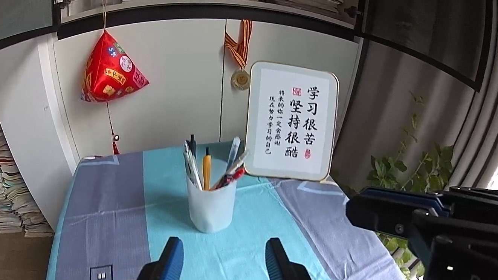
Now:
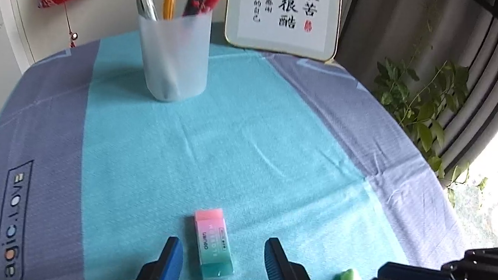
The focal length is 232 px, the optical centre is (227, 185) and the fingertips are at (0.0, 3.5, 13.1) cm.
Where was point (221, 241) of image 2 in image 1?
out of view
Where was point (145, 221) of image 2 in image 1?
out of view
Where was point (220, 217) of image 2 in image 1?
out of view
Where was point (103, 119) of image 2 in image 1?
[161, 242]
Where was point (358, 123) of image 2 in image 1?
[337, 239]
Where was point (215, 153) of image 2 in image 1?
[238, 273]
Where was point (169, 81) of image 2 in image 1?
[208, 222]
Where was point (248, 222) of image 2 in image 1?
out of view
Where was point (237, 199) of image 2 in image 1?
out of view
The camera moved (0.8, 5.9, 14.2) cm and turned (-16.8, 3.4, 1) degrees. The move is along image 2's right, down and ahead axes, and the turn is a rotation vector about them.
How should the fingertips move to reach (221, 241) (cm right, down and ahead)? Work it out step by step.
Match in image 1: out of view, so can't triangulate
Estimated depth ≈ 14.6 cm
Right of the camera = (x - centre x) * depth / focal length = (221 - 227) * 14.6 / 232 = -0.4 cm
Down from the camera = (y - centre y) * depth / focal length = (241 - 185) * 14.6 / 232 = 3.5 cm
From the fingertips = (right, down, depth) - fingertips = (-0.4, 3.5, 14.6) - (0.0, 3.5, 13.1) = (-0.4, 0.0, 1.5) cm
Between the fingers? maybe
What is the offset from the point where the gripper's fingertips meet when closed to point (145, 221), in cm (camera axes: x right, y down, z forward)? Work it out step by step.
Match in image 1: out of view, so can't triangulate
Estimated depth ≈ 15.9 cm
Right of the camera ≈ -5.9 cm
Down from the camera ≈ 2.6 cm
From the fingertips = (right, down, depth) - fingertips = (-5.9, 2.6, 15.9) - (0.0, 3.5, 13.1) = (-5.9, -0.9, 2.8) cm
Between the fingers? no
